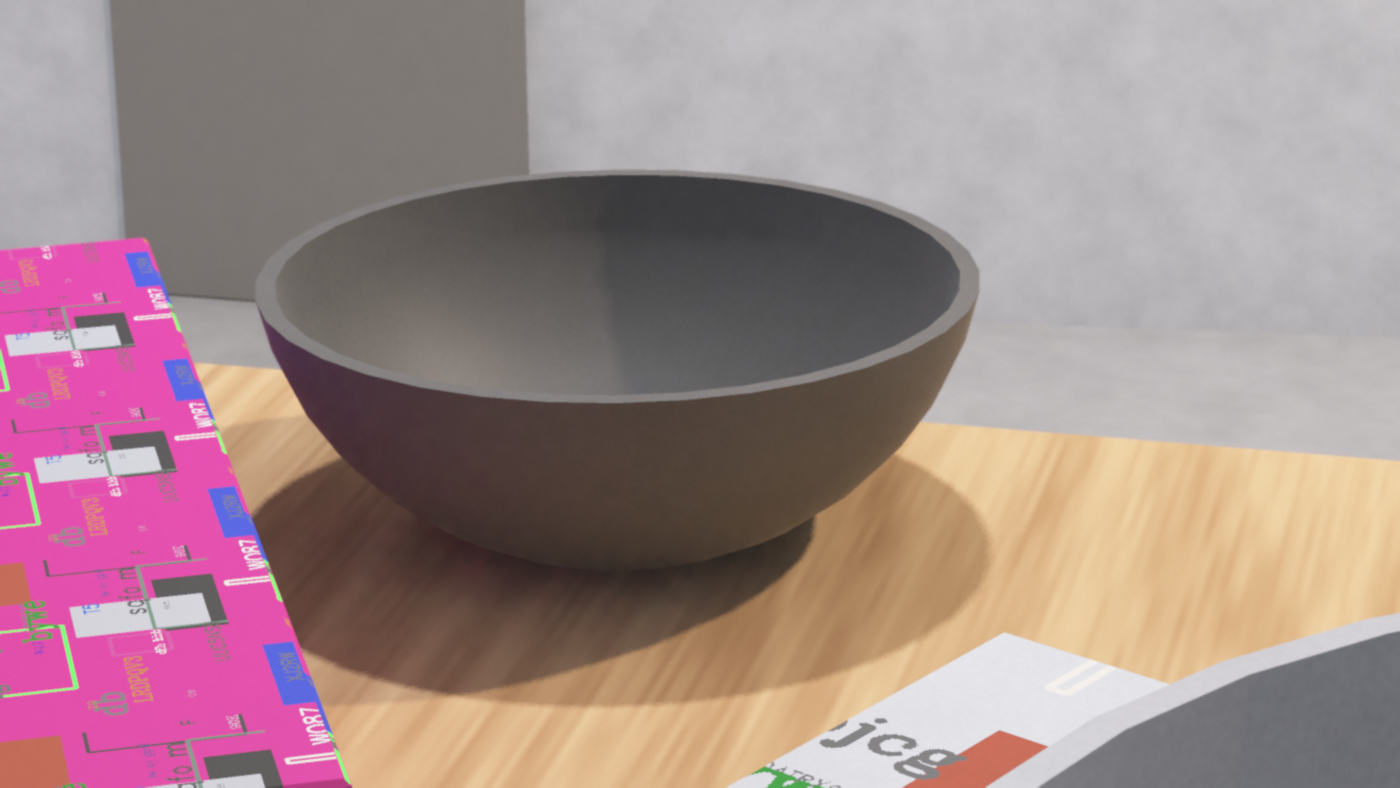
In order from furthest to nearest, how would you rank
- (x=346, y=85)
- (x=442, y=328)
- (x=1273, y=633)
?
(x=346, y=85)
(x=442, y=328)
(x=1273, y=633)

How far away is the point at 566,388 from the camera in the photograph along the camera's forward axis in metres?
0.59

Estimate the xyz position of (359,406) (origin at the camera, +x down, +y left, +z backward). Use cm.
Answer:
(0.2, 4.8, -51.6)

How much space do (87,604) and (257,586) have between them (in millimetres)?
21

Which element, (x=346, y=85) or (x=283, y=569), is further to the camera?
(x=346, y=85)

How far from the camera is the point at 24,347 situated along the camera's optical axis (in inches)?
20.92

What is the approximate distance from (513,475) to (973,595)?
72 millimetres

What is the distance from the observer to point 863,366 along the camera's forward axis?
1.678 ft

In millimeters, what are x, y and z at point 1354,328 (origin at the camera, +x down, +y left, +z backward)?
(-53, -528, -2925)

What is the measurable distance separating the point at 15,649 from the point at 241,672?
0.03 metres

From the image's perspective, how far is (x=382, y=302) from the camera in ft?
1.90

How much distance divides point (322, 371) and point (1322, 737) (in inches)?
10.03

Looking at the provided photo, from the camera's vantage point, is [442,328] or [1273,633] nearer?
[1273,633]

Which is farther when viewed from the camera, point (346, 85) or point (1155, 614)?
point (346, 85)

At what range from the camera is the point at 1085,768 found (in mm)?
268

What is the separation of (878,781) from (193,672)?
0.08m

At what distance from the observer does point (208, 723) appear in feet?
1.35

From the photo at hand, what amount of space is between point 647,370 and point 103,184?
249.1 centimetres

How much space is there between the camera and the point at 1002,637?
1.427ft

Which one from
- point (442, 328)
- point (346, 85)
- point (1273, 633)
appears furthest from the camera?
point (346, 85)

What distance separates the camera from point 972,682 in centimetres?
42.3

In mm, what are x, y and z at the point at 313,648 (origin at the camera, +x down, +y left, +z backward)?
(36, 55, -516)

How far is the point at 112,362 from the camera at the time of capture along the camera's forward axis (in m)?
0.53
